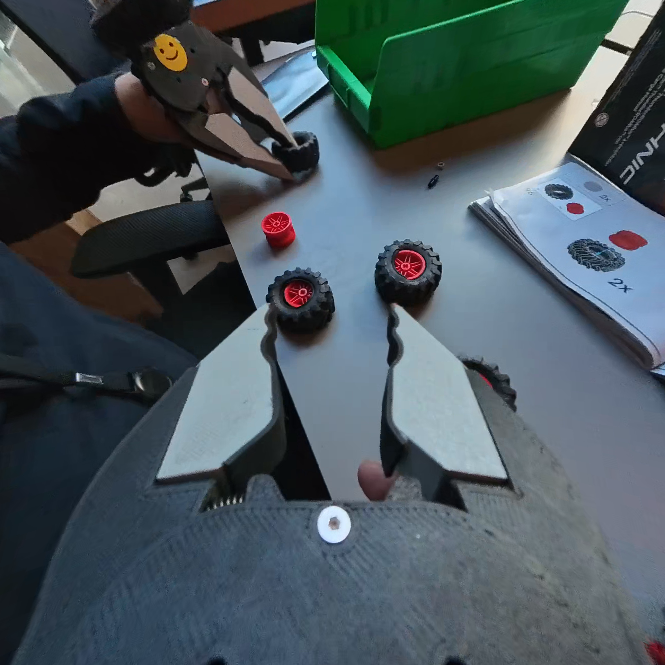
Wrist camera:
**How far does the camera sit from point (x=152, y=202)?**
The depth is 150.7 cm.

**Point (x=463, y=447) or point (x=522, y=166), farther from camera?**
It would be point (x=522, y=166).

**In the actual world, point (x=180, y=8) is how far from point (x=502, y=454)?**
About 30.3 cm apart.

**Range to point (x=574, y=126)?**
That's 32.3 cm.

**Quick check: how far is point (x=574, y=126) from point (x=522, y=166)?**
My estimate is 9.5 cm.

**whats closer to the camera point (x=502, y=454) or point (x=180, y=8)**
Should be point (x=502, y=454).

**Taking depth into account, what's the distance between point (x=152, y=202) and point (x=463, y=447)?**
Roughly 190.1 cm in a straight line.

